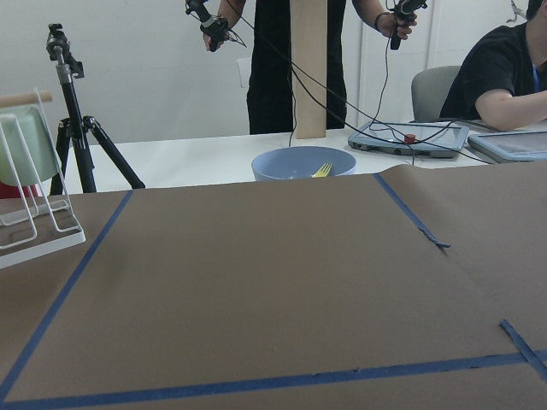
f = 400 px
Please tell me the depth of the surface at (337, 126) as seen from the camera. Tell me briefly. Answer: 133.6 cm.
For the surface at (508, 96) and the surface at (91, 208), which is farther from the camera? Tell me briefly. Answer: The surface at (508, 96) lies farther out.
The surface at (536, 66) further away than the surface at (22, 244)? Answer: Yes.
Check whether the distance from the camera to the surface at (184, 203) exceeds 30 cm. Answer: Yes.
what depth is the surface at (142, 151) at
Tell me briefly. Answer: 117.3 cm.
